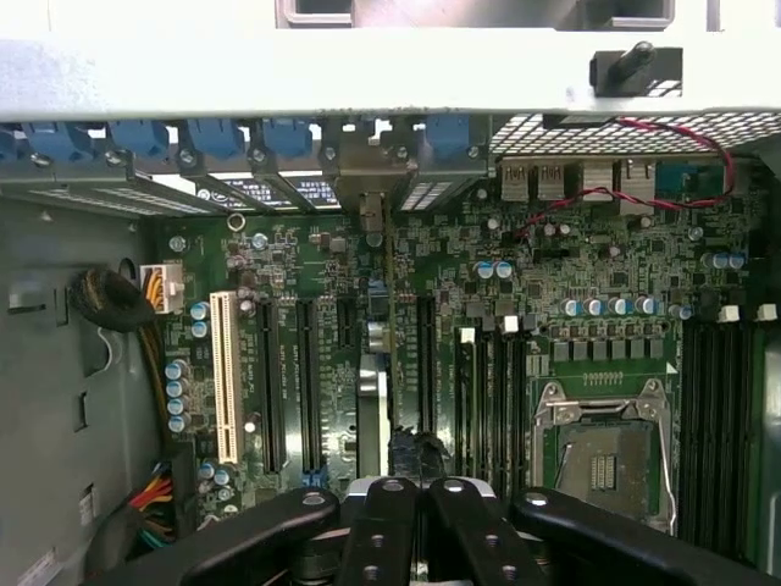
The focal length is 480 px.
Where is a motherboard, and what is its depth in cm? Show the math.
Position in the image: (459, 338)
Edges: (167, 364), (750, 355)
Apparent size = √((750 - 167)² + (364 - 355)²) = 583 px
Actual size ≈ 30.5 cm
Distance = focal length × actual size / apparent size = 480 × 30.5 / 583 = 25.1 cm
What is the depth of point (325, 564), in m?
0.09
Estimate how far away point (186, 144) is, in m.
0.13
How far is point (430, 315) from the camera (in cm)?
24.6
